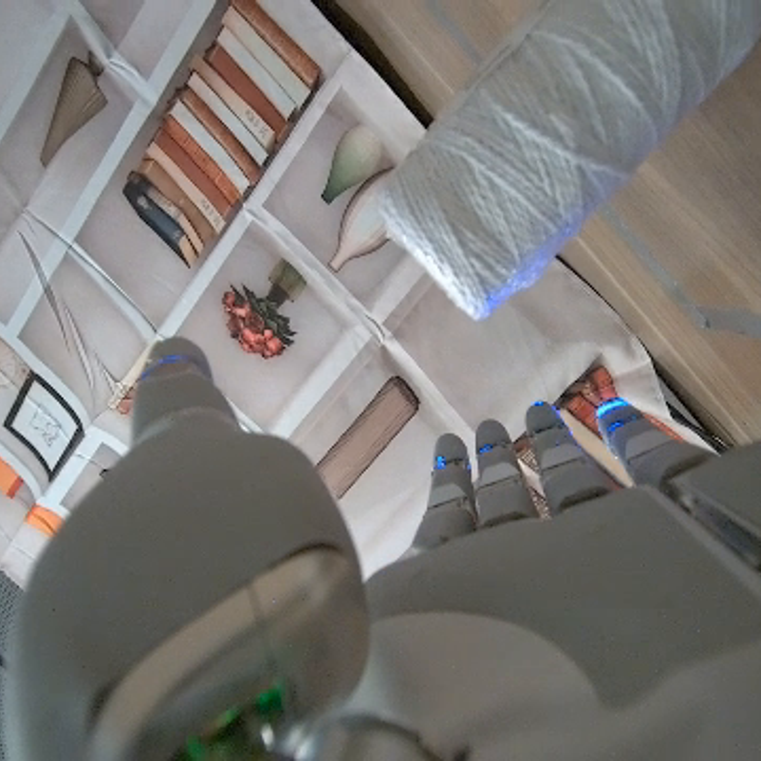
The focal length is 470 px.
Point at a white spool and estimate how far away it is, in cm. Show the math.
Pixel: (611, 64)
Edge pixels: (503, 46), (632, 168)
Span in pixels = sqrt((632 - 503)^2 + (168 - 46)^2) = 178 px
Actual span ≈ 4.5 cm
Distance from the camera = focal length * actual span / span in pixels = 470 * 4.5 / 178 = 11.9 cm
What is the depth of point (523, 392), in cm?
51.5
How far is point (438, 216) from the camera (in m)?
0.124
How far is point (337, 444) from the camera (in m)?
0.602
